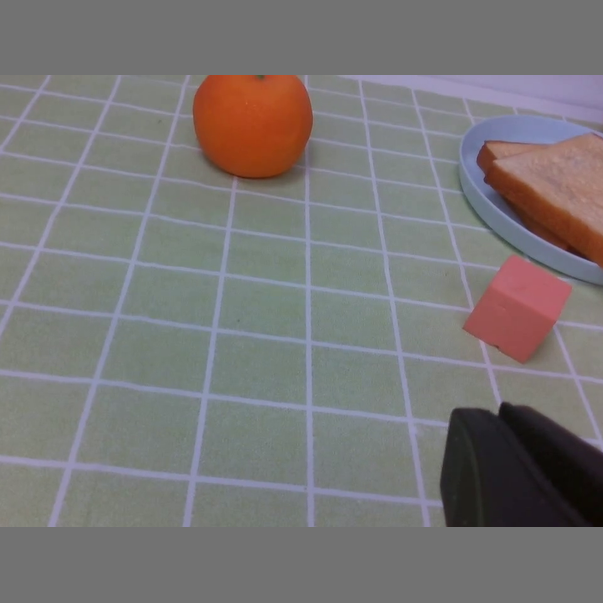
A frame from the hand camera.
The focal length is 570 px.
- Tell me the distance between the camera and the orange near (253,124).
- 33.5 centimeters.
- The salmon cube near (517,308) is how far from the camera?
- 28.9 centimeters.
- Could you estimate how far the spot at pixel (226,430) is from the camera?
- 24.0 centimeters.
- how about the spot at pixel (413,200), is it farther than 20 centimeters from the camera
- Yes.
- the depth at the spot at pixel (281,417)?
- 25.0 centimeters.
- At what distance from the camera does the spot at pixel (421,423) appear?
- 26.5 centimeters.
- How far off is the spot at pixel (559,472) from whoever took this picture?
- 9.5 centimeters.
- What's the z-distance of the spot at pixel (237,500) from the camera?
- 22.0 centimeters.
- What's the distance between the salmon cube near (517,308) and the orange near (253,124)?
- 18.0 centimeters.
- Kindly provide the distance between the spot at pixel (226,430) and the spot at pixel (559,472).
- 16.5 centimeters.
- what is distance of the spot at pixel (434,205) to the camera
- 39.1 centimeters.
